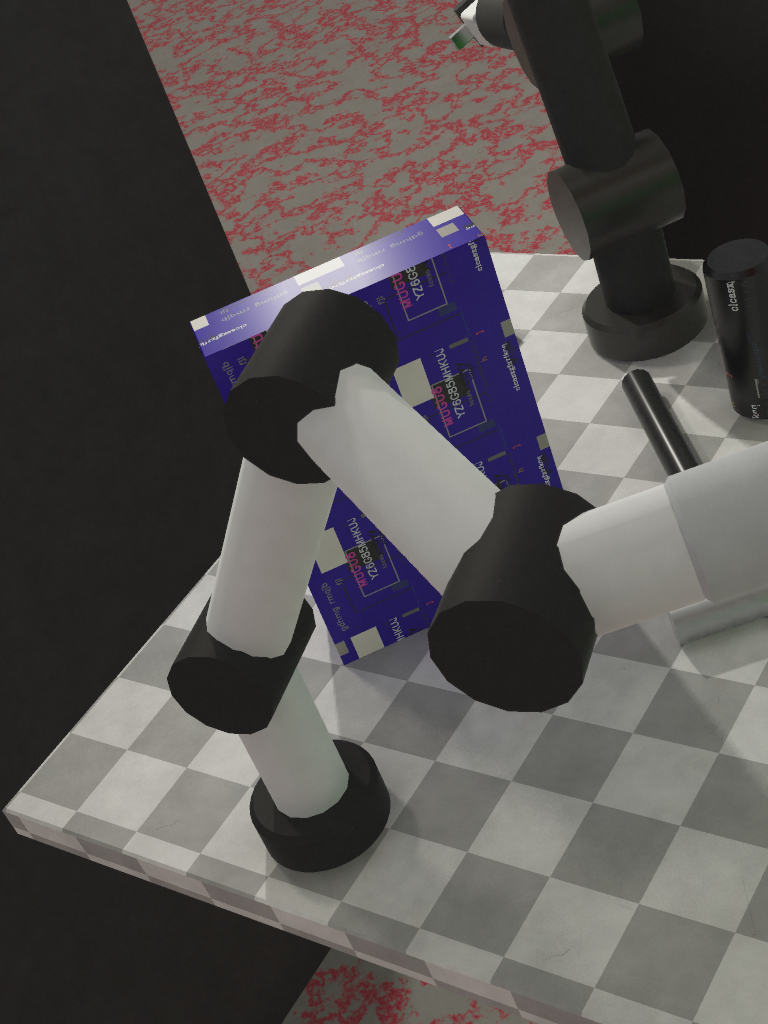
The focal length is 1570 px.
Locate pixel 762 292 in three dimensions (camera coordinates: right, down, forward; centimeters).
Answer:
(27.3, -15.8, 113.6)

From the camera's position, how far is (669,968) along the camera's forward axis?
86.4 centimetres

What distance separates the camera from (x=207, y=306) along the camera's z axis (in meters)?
1.742

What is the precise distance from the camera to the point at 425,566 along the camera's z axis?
682 mm

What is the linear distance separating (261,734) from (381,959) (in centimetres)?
15.6

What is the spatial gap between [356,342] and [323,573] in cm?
35.7

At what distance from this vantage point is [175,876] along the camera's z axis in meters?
1.041

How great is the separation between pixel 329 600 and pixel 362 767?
0.471ft

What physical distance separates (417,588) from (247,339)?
240 millimetres

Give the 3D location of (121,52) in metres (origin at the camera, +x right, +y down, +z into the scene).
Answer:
(-0.266, -0.465, 1.592)

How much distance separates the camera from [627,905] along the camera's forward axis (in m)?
0.904

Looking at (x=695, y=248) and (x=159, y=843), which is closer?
(x=159, y=843)

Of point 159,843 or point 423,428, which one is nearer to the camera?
point 423,428

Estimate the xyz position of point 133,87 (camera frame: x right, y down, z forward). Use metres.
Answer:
(-0.256, -0.435, 1.612)

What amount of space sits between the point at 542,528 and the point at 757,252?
565 millimetres

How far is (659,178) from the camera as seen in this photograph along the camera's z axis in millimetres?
1238

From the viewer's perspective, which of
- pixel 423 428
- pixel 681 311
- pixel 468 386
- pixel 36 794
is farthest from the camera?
pixel 681 311

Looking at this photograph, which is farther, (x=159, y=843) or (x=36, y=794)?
(x=36, y=794)

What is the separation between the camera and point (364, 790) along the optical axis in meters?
0.989

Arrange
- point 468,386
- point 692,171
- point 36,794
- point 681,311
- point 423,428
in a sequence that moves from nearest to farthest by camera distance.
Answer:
point 423,428, point 468,386, point 36,794, point 681,311, point 692,171

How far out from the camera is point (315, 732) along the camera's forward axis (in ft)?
3.150

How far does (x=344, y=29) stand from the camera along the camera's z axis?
186.03 inches

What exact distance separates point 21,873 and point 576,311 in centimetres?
80.6
